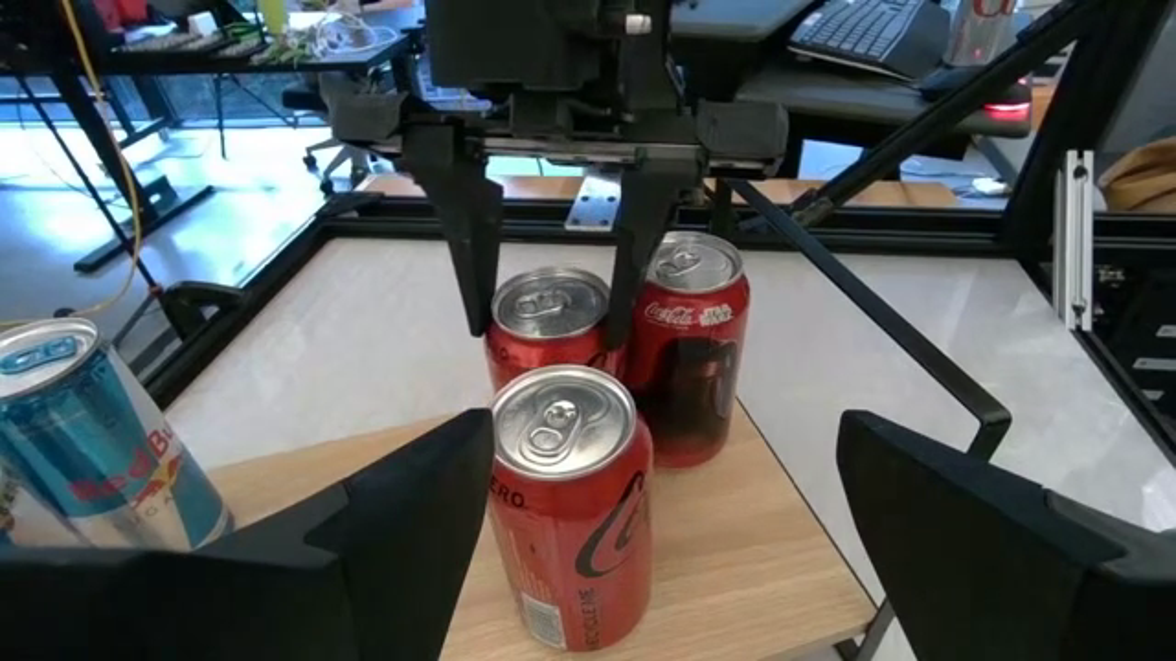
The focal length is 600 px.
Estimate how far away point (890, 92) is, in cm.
78.8
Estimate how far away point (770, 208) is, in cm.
29.4
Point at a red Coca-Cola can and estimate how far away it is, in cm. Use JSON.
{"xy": [695, 292], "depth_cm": 26.8}
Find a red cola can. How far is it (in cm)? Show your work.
Pixel: (548, 305)
Edge pixels: (487, 333), (603, 317)
Apparent size = sqrt((603 - 487)^2 + (333 - 317)^2) = 117 px
Physical size ≈ 5.2 cm
Distance = focal length * physical size / apparent size = 600 * 5.2 / 117 = 26.7 cm
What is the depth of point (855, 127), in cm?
77.6
